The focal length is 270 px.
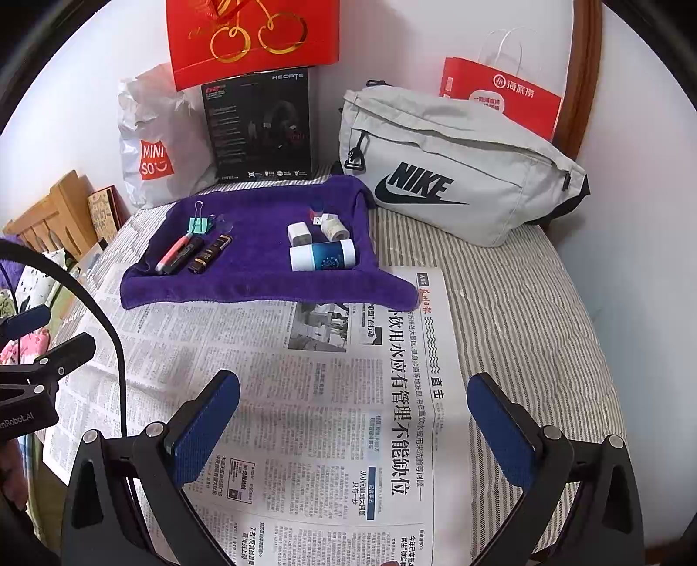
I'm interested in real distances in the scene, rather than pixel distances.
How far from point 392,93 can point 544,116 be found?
1.014ft

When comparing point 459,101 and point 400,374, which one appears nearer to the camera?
point 400,374

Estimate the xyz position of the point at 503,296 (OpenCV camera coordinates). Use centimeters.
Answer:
(20.0, 0.1, 31.9)

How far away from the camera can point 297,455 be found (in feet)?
0.64

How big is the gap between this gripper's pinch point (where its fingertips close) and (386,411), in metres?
0.12

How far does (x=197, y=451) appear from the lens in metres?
0.06

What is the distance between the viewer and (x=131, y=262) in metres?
0.35

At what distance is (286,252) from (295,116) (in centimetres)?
26.6

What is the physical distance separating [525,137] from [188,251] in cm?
51.1

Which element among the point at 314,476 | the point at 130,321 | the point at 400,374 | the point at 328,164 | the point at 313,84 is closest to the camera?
the point at 314,476

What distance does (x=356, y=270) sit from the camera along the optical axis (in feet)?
0.94

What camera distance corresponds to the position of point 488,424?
8.3 centimetres

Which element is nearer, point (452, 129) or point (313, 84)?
point (452, 129)

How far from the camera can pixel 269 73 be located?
0.32m

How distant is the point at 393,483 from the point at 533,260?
0.40 meters

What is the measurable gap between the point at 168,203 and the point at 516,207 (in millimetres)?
659

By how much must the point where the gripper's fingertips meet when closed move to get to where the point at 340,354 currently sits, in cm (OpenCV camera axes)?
(-1.5, 2.2, 13.4)

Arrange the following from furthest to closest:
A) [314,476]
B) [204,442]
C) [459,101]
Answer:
[459,101], [314,476], [204,442]

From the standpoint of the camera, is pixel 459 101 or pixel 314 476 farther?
pixel 459 101

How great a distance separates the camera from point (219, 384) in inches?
3.56

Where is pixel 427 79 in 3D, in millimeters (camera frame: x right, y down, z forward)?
(147, -436, 393)

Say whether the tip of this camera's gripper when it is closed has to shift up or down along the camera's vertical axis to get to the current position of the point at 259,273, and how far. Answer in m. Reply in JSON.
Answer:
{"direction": "up", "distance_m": 0.061}

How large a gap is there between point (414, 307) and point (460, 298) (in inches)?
2.62

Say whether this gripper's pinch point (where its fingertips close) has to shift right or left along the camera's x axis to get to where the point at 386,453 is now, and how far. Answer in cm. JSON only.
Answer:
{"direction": "right", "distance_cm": 2.7}

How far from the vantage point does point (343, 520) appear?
162 millimetres

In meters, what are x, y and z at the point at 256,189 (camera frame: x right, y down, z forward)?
(-0.165, -0.181, 0.408)

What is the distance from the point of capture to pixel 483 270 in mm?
350
